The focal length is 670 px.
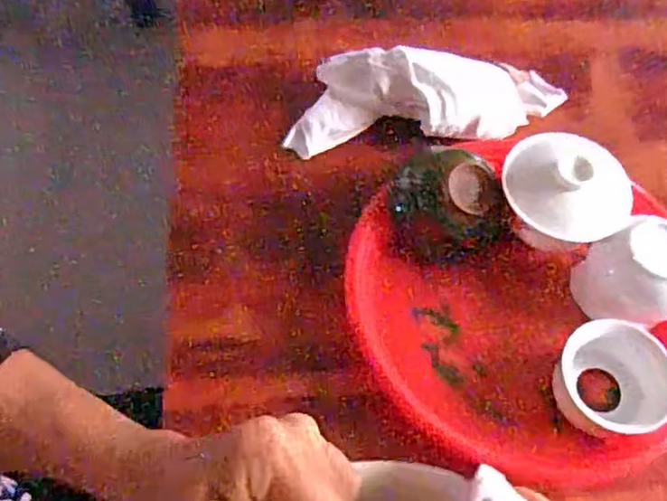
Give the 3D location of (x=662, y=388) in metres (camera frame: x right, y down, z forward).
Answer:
(0.214, 0.090, 0.438)

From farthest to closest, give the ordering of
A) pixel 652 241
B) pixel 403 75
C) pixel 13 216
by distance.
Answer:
pixel 13 216, pixel 403 75, pixel 652 241

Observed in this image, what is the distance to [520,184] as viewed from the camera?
0.465m

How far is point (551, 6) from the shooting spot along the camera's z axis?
655 millimetres

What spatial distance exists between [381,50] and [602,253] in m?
0.234

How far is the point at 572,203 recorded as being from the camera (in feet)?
1.500

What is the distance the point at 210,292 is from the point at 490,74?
11.56 inches

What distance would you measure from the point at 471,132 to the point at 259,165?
177mm

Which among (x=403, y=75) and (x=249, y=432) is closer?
(x=249, y=432)

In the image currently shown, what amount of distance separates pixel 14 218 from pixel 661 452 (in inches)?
83.29

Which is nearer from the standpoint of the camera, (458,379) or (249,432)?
(249,432)

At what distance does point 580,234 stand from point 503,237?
56mm

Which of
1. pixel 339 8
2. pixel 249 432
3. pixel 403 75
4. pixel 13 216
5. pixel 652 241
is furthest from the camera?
pixel 13 216

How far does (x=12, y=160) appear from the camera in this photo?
217.0 cm

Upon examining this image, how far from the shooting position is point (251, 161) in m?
0.573

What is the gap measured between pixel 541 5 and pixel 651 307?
0.343 meters

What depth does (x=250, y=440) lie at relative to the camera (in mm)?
261

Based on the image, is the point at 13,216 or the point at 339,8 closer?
the point at 339,8

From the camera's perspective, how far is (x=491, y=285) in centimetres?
49.0

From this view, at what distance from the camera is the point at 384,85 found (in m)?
0.549

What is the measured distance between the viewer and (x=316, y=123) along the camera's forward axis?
0.563 meters

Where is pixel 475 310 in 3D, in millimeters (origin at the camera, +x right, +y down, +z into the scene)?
(103, 43, 486)

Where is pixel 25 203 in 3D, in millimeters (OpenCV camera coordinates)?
(-984, -149, 2155)
